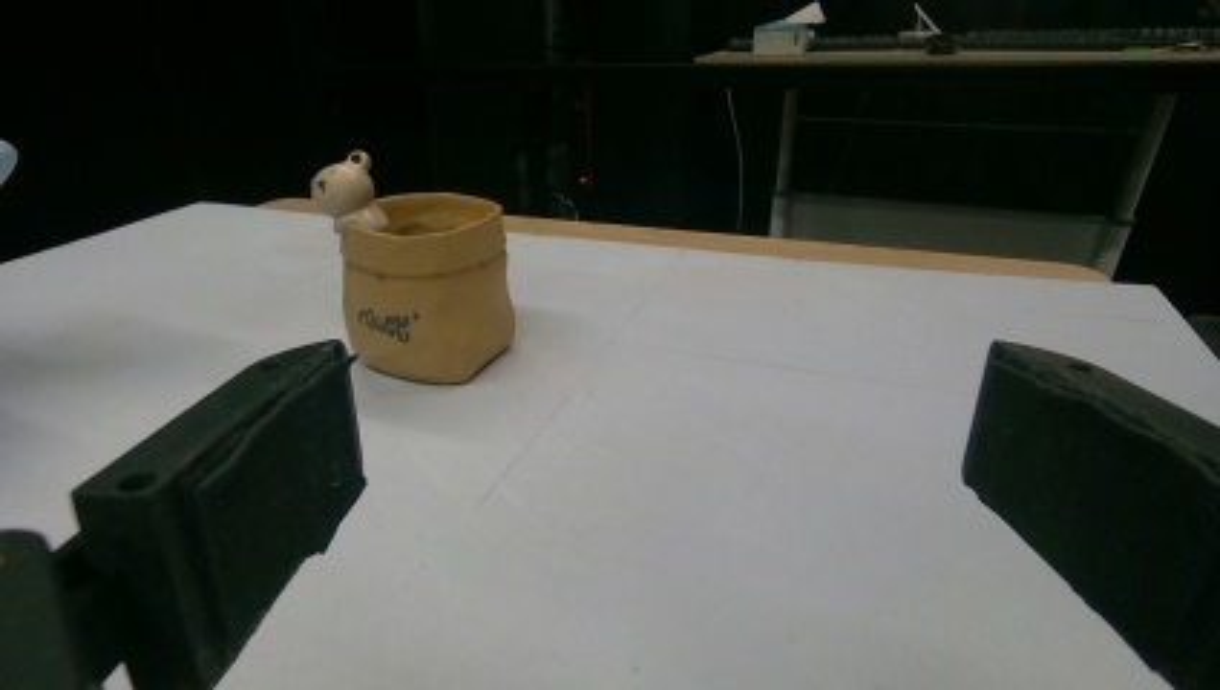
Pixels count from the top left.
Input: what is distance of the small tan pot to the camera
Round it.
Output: Somewhere near 29 cm.
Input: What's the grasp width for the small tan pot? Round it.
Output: I'd put it at 8 cm.
